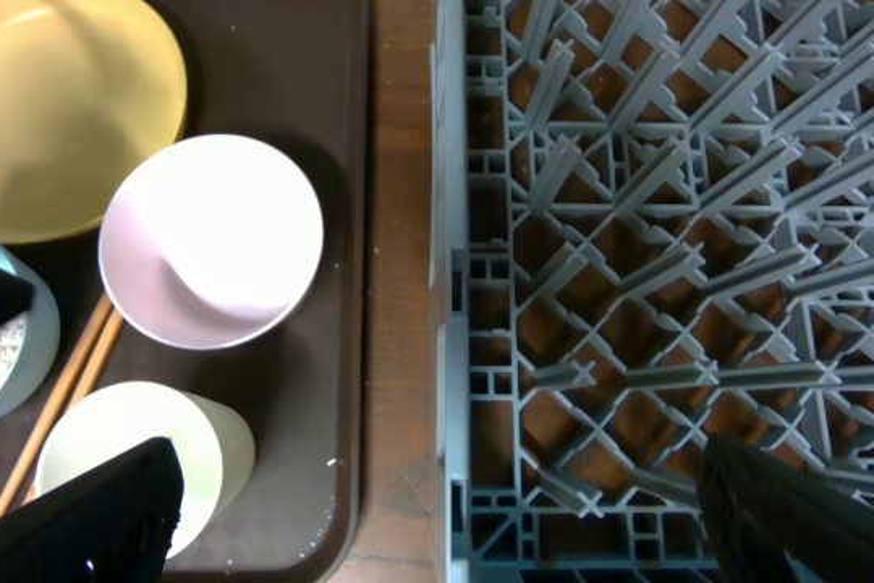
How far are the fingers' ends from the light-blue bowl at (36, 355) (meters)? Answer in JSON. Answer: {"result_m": 0.286}
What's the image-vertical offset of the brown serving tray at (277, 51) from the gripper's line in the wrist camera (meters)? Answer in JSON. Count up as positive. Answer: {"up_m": 0.071}
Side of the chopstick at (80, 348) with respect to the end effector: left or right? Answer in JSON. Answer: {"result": "left"}
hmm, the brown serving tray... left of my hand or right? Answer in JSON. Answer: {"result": "left"}
